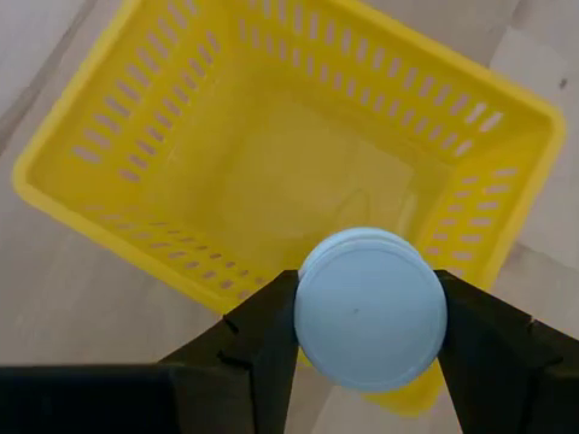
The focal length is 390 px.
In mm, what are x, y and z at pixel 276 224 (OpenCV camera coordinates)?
(-5, 4, 185)

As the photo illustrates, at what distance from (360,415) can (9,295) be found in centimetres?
16.7

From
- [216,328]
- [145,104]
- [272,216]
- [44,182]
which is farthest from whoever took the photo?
[272,216]

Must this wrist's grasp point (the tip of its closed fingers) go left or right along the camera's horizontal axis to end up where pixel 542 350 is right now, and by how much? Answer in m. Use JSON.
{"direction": "right", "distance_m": 0.020}

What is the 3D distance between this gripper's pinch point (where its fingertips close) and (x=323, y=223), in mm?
77

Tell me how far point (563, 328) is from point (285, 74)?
0.177 meters

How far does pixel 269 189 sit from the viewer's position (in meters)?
0.187

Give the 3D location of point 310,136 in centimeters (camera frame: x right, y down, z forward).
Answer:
(1.0, -3.8, 18.7)

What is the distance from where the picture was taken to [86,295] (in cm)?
18.5

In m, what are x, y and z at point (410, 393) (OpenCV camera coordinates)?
(0.038, 0.055, 0.119)

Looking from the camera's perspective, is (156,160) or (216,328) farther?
(156,160)

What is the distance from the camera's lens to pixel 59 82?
0.645 ft

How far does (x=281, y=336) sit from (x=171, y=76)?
133mm

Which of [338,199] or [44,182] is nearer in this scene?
[44,182]

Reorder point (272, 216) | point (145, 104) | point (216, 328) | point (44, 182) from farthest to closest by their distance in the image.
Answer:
point (272, 216) > point (145, 104) > point (44, 182) > point (216, 328)

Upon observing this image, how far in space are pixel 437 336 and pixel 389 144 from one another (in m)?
0.115

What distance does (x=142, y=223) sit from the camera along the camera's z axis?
6.53 inches

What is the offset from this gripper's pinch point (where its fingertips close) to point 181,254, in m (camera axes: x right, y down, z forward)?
(-0.060, -0.005, 0.041)

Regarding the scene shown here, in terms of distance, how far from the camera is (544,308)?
171mm

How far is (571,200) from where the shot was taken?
17.5 centimetres

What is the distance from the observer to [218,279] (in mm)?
144

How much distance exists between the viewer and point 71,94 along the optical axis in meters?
0.134

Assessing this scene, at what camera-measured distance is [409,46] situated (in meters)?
0.134

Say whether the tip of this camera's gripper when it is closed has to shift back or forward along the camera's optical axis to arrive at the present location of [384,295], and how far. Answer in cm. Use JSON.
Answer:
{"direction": "back", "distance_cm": 1.8}

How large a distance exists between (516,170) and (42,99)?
21.1cm

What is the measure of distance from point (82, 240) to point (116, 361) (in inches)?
2.23

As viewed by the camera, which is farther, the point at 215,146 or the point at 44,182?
the point at 215,146
